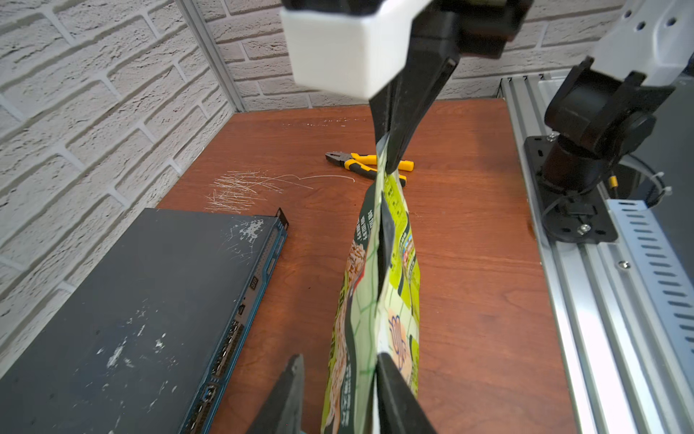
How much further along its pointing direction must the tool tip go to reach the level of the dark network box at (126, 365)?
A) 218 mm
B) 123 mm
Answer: B
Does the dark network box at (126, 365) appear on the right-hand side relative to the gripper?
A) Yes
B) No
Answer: B
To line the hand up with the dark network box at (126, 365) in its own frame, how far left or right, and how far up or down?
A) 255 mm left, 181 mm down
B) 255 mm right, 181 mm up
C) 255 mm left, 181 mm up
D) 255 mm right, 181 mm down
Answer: A
